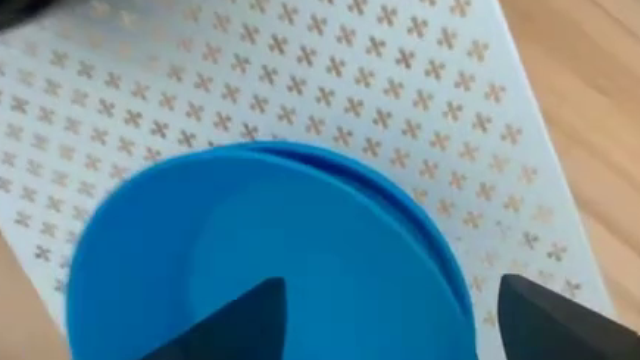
1. I want to know how far the surface at (312, 222) is from the camera.
Approx. 6.1 in.
2. For this image, determine the depth of the surface at (496, 332).
Approx. 7.1 in.
3. Estimate the camera's range to the surface at (209, 262).
Approx. 6.5 in.
4. Which has more distance from the camera: the surface at (628, 334) or the surface at (18, 199)?
The surface at (18, 199).
5. What's the camera depth reading for the surface at (24, 206)?
Approx. 8.0 in.
6. how far away is the surface at (574, 2) from the surface at (312, 222)
Approx. 9.1 in.
7. How far off is the surface at (574, 2) from whoever took this picture?
Approx. 11.0 in.
